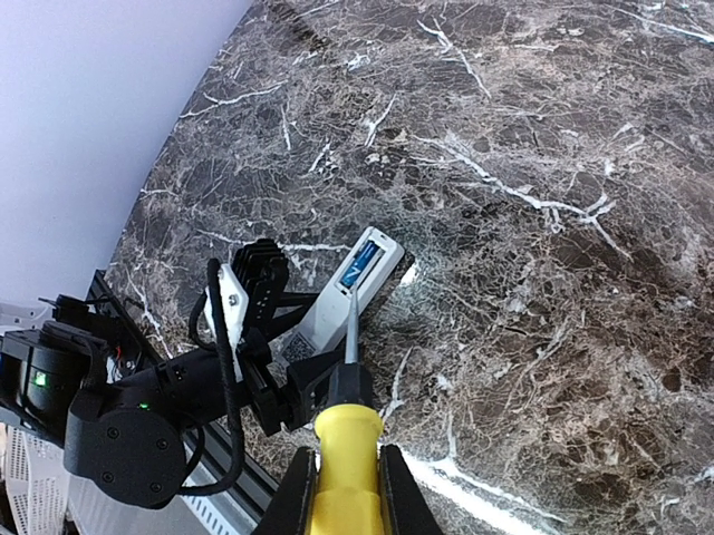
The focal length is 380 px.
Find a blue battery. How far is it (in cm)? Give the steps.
Pixel: (360, 262)
Edge pixels: (345, 285), (374, 243)
Apparent span = sqrt((374 - 345)**2 + (285 - 243)**2) = 51 px
Actual span ~ 4.4 cm
Depth = focal length * actual span / apparent span = 380 * 4.4 / 51 = 32.8 cm
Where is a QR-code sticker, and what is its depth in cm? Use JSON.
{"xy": [301, 344], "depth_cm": 33.5}
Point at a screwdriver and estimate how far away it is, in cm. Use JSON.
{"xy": [348, 428], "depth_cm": 9.1}
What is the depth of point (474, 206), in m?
0.305
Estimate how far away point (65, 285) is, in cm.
62.3
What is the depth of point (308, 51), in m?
0.493
